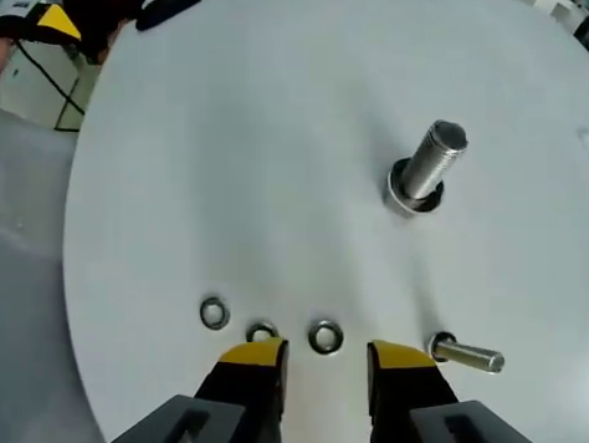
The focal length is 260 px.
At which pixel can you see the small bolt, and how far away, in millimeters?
(465, 357), 90 millimeters

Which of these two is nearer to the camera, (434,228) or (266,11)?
(434,228)

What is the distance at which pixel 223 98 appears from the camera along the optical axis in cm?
19.6

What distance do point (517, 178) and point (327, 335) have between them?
0.189 meters

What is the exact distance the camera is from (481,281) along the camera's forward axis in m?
0.134

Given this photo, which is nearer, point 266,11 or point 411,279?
point 411,279

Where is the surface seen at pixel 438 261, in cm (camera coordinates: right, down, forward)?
(8.6, 2.4, 14.1)

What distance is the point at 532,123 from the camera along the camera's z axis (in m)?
0.170

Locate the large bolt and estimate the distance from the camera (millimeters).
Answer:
(424, 168), 112 millimeters

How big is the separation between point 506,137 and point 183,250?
0.886ft

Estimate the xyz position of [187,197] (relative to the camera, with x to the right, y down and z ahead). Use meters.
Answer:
(-0.073, -0.017, 0.169)

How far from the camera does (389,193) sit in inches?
5.73

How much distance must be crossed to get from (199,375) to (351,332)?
0.309 ft

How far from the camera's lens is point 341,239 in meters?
0.151

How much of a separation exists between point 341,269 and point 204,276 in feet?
0.267

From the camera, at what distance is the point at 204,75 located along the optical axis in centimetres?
21.0

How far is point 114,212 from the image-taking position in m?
0.172

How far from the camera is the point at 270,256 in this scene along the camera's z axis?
0.151m
